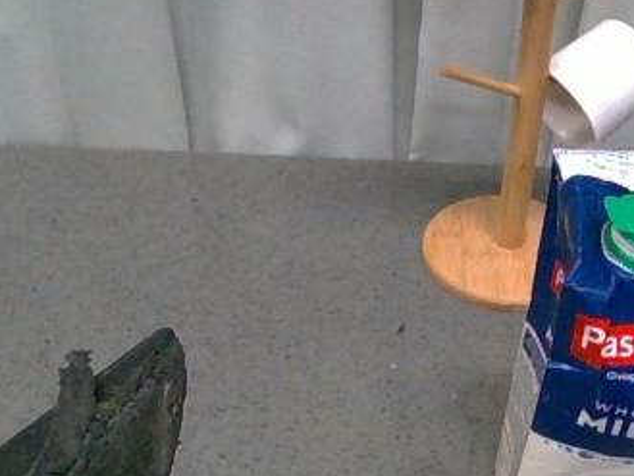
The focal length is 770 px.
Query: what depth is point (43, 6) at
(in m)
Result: about 0.659 metres
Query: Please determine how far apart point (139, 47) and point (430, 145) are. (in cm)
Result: about 26.1 centimetres
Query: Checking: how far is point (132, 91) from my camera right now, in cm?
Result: about 69.6 centimetres
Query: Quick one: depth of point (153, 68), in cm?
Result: about 68.2 centimetres
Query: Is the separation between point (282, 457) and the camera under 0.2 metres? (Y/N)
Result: N
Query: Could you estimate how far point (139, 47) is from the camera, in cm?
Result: about 67.1 centimetres
